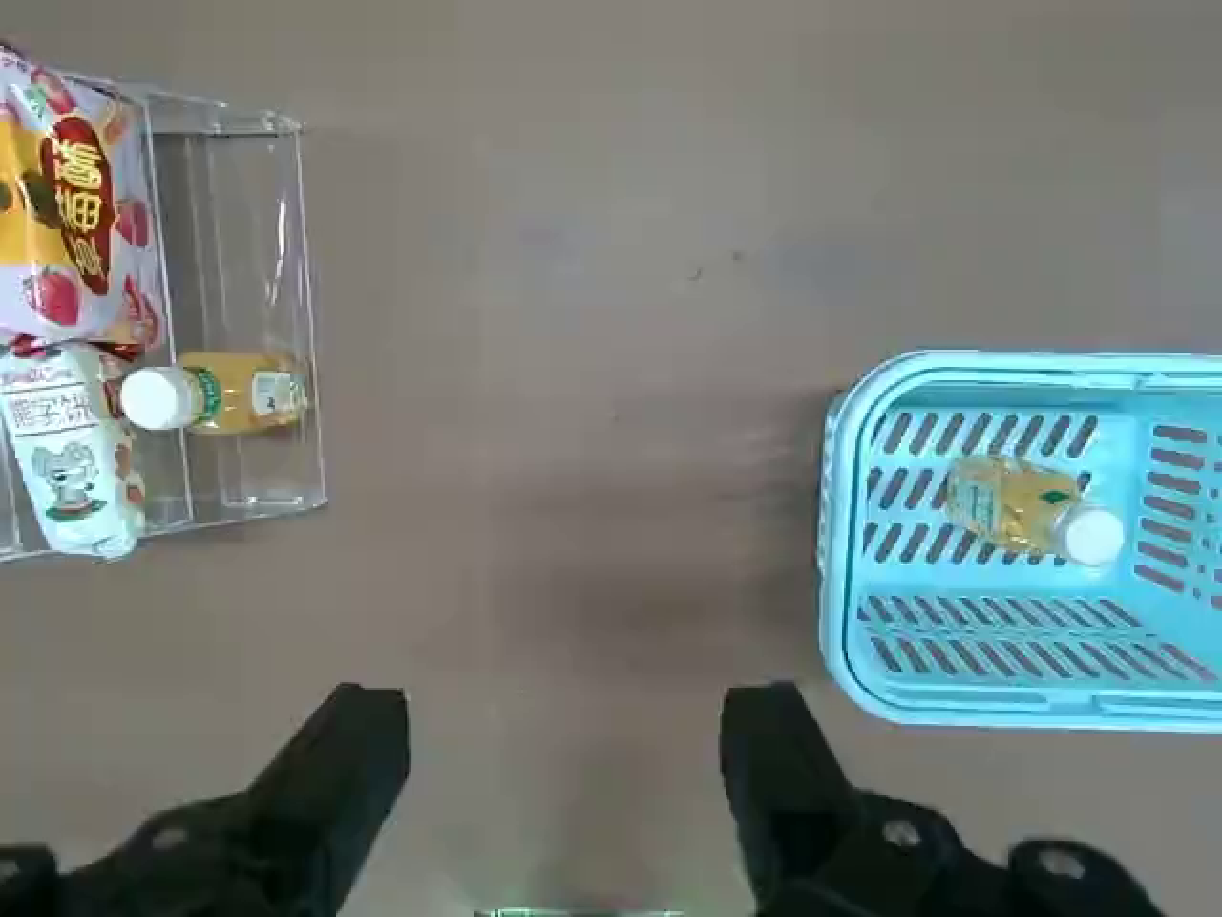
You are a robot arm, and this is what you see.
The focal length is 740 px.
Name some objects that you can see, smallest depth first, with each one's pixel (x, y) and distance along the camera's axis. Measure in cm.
1. colorful snack bag: [81, 258], 46.3 cm
2. colorful snack bag: [69, 438], 46.6 cm
3. small juice bottle: [205, 392], 49.2 cm
4. small juice bottle: [1007, 501], 52.4 cm
5. blue plastic basket: [923, 621], 56.7 cm
6. clear plastic container: [230, 211], 59.8 cm

